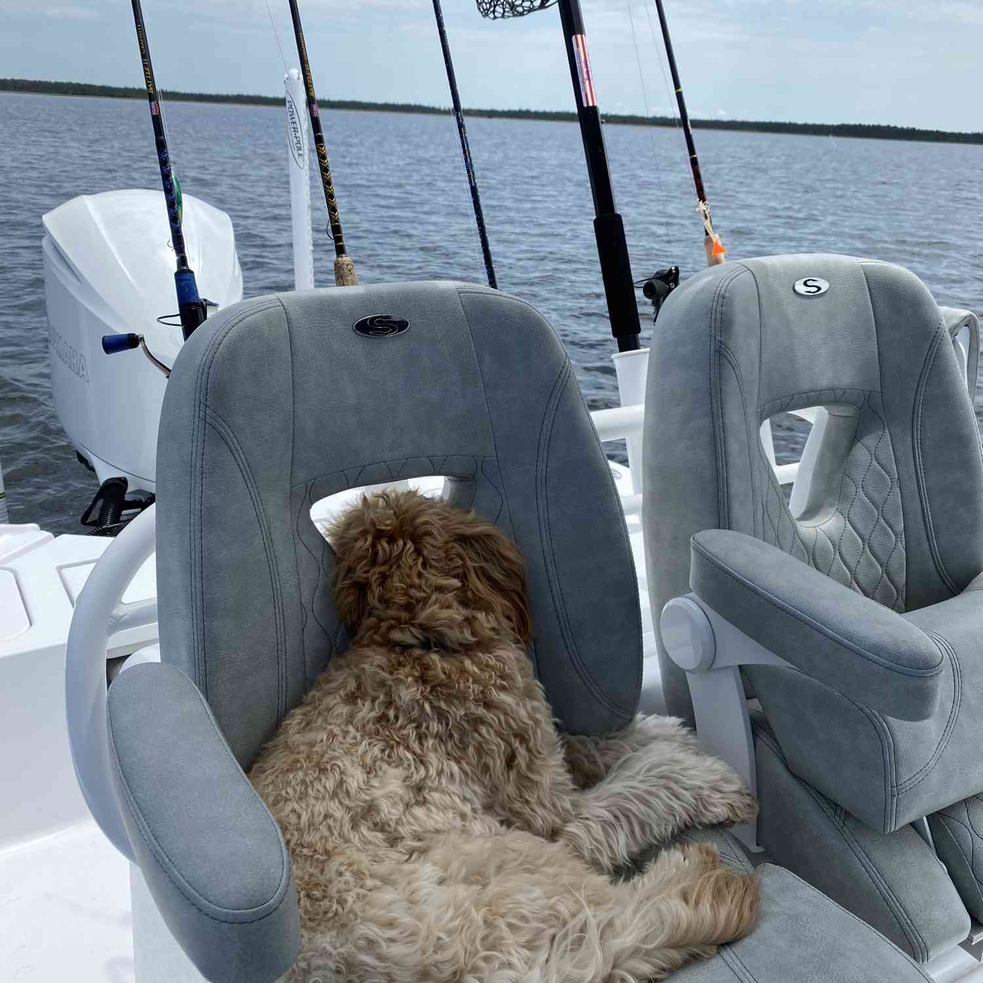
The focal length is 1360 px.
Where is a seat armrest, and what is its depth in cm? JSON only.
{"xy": [818, 623], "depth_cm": 147.7}
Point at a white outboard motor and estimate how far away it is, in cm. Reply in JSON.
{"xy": [124, 299], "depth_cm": 354.5}
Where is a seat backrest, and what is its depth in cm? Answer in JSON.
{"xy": [358, 432], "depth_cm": 155.2}
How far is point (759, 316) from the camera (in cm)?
179.1
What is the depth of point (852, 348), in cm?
187.9
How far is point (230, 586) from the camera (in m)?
1.467
